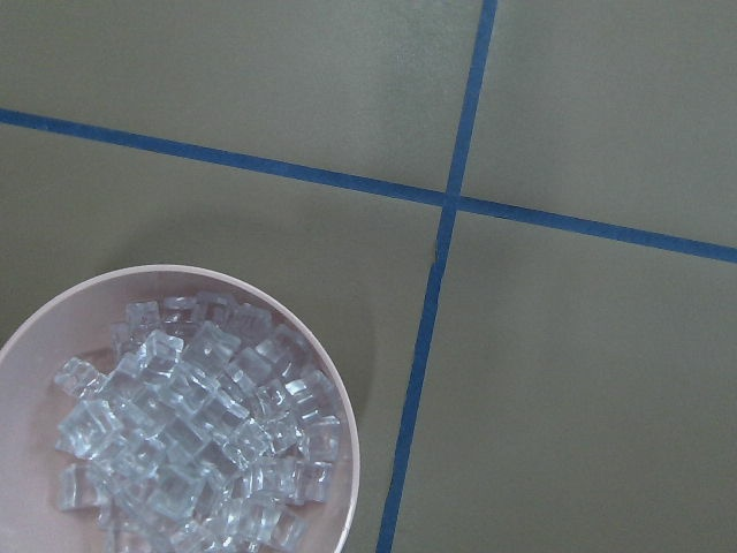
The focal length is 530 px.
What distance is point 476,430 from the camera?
1.183 feet

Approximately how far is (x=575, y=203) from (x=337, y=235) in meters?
0.164

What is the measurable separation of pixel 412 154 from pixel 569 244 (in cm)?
12.4

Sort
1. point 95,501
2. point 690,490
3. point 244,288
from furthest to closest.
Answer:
1. point 690,490
2. point 95,501
3. point 244,288

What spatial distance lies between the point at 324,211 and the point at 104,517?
23.3cm

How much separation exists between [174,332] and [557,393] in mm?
252

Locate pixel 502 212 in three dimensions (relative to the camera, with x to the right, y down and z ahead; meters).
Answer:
(0.091, -0.043, 0.366)

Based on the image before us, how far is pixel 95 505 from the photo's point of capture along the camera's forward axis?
12.33 inches

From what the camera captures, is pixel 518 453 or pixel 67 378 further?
pixel 518 453

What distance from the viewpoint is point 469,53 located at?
0.371m

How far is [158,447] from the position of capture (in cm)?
30.5

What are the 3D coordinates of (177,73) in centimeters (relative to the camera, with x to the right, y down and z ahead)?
(-13.5, -14.2, 37.4)

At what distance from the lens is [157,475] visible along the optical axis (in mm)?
305

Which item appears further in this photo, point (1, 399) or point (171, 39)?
point (171, 39)

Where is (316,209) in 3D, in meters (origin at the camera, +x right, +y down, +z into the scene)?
(-0.037, -0.045, 0.368)

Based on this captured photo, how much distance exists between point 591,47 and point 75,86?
363 millimetres

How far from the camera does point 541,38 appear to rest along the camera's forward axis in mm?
370

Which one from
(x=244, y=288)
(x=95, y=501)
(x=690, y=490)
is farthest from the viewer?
(x=690, y=490)

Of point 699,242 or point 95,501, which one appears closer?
point 95,501

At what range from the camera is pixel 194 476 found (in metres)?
0.305

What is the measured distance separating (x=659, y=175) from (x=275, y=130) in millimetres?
266

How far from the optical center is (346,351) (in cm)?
36.4

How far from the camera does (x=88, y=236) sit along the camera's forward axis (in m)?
0.370
